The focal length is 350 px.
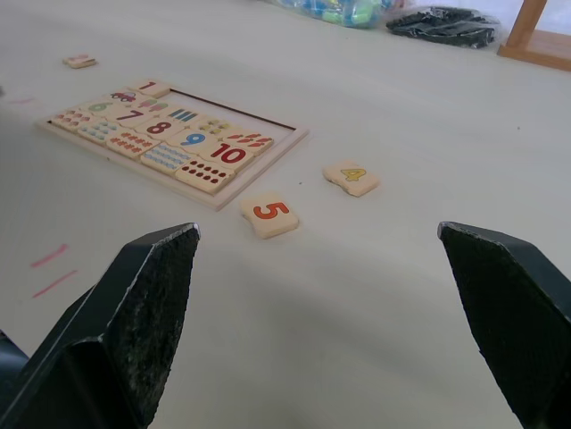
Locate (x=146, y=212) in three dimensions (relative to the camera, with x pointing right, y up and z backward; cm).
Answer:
(-9.0, -0.1, -22.6)

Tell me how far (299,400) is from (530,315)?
103 millimetres

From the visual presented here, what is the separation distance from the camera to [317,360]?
0.504 feet

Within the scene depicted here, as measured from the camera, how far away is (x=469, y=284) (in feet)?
0.28

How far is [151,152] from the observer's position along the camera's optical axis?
27.0cm

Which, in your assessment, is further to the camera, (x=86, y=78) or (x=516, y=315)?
(x=86, y=78)

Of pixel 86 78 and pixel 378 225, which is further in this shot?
pixel 86 78

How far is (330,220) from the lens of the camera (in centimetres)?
22.8

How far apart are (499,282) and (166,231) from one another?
7.8cm

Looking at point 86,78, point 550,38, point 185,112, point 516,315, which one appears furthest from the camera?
point 550,38

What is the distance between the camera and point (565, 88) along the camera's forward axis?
432 mm

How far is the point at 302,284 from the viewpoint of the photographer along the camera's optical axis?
18.8 cm

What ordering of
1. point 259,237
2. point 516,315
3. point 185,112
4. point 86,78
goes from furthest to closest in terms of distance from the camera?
point 86,78 → point 185,112 → point 259,237 → point 516,315

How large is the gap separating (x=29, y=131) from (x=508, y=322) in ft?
1.17

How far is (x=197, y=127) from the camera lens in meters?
0.30

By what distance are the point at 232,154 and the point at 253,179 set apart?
3.2cm

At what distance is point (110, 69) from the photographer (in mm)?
403

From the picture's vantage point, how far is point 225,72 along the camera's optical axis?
408 mm

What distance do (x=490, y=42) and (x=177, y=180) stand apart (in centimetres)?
57.9

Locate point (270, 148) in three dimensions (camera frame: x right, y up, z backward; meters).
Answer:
(-0.012, 0.051, -0.288)

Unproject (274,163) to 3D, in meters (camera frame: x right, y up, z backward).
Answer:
(-0.009, 0.038, -0.274)
